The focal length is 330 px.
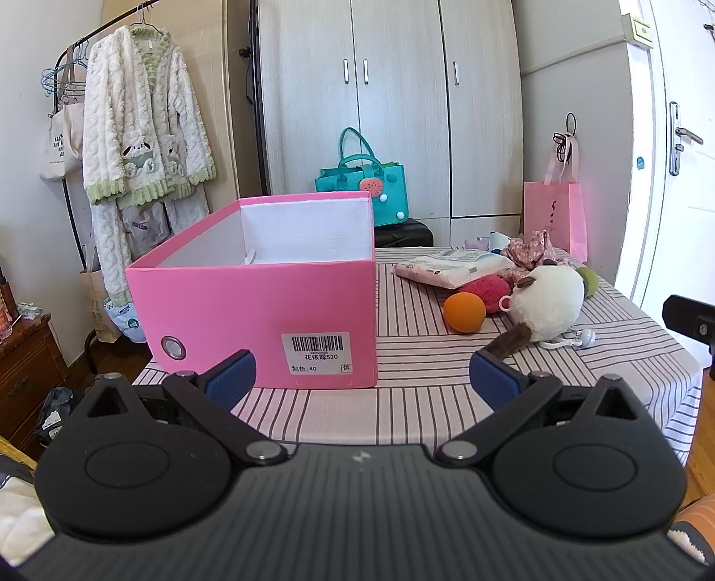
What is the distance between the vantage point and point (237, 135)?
1.251 meters

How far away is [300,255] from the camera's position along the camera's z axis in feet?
1.669

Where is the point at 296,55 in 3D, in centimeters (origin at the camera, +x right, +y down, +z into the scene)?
(-23.5, -81.3, 102.2)

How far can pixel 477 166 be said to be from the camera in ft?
4.091

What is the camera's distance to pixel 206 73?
3.555 feet

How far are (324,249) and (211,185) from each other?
3.338 feet

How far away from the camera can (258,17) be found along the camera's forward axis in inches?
36.96

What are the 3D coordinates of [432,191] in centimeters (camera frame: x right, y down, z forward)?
(28.9, -33.6, 127.3)

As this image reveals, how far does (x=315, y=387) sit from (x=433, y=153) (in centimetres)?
115.6

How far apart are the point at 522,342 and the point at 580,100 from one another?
1.003 meters

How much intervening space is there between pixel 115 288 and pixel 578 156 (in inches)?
61.11

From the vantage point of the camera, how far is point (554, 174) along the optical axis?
996 mm

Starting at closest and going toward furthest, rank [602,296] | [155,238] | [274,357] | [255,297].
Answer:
[255,297] → [274,357] → [602,296] → [155,238]

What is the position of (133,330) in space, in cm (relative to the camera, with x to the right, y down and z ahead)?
(-91.6, 22.1, 111.3)

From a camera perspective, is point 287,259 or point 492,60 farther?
point 492,60

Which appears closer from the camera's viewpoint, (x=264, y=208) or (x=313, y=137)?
(x=264, y=208)

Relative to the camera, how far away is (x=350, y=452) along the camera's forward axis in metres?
0.057

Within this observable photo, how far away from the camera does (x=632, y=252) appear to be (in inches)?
28.29

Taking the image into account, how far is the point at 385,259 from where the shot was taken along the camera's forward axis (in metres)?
0.524

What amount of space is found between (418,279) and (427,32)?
44.72 inches

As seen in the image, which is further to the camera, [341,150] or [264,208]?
[341,150]

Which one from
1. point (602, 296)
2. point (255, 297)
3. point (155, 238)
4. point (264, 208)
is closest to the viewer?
point (255, 297)

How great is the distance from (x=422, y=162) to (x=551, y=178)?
0.495 m
